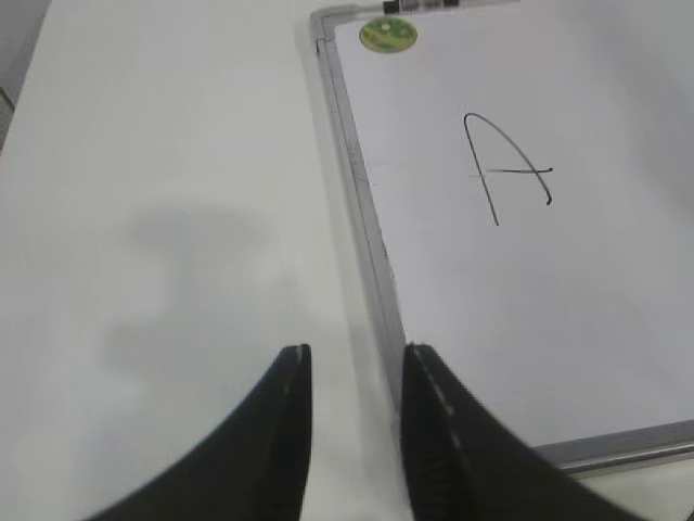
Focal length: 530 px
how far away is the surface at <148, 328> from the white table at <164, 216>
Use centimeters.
About 10.0 centimeters, straight-line.
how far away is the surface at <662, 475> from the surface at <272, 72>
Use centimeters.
About 45.9 centimeters, straight-line.
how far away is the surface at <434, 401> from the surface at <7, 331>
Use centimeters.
About 37.9 centimeters, straight-line.
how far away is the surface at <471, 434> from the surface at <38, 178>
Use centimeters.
About 47.7 centimeters, straight-line.
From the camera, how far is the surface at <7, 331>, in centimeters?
That's 37.3 centimeters.
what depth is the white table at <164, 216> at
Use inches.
The camera is 17.0 inches from the white table at <164, 216>.
